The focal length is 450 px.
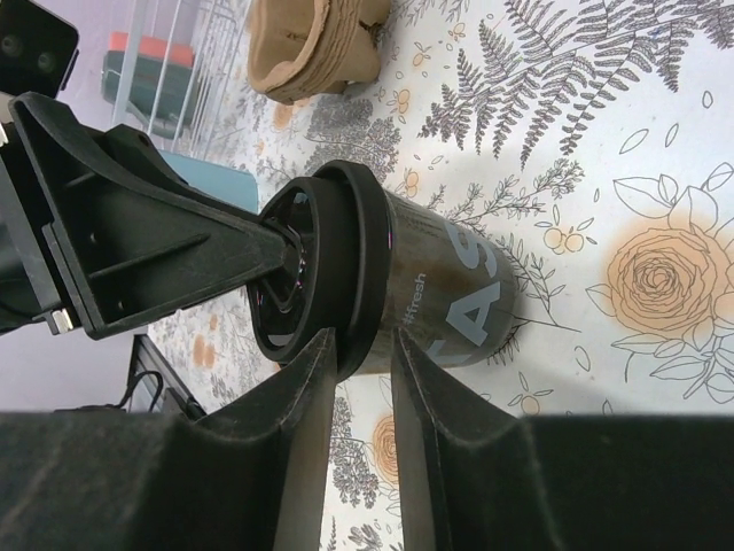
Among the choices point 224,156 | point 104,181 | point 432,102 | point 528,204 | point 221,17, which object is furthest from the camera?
point 221,17

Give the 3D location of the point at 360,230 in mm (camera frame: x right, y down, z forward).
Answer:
(-2, -16, 148)

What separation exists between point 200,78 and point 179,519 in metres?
0.701

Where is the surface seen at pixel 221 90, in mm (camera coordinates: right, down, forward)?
(-191, -250, 588)

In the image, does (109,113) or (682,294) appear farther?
(109,113)

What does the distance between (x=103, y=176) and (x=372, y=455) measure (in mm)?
216

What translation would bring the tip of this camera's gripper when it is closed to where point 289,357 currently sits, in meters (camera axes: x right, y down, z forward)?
(-0.026, 0.008, 0.007)

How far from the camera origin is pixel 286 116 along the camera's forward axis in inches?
16.94

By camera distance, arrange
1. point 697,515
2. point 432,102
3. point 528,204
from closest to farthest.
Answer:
1. point 697,515
2. point 528,204
3. point 432,102

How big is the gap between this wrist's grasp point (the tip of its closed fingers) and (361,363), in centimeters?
1.2

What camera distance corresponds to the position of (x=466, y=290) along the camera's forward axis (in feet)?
0.584

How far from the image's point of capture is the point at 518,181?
0.222 metres

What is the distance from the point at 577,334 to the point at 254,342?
12.42 inches

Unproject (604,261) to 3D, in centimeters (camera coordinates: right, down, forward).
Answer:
(9.8, -0.8, 18.6)

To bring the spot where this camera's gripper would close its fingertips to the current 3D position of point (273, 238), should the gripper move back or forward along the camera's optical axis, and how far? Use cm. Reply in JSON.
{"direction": "forward", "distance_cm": 3.6}

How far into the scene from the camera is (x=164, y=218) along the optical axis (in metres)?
0.187

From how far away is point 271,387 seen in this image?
0.308ft

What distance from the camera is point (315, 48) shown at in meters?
0.270

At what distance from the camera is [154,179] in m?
0.226

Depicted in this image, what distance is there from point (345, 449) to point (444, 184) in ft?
0.613

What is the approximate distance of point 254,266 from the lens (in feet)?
0.612

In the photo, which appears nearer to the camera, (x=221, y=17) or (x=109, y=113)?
(x=221, y=17)

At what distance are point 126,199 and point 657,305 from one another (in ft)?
0.706

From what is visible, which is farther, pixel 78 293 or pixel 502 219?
pixel 502 219

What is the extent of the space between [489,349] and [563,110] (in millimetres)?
115

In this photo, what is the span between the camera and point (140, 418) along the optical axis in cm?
3.4

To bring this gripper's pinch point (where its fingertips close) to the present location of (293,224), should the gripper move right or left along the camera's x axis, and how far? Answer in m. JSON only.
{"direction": "left", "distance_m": 0.029}
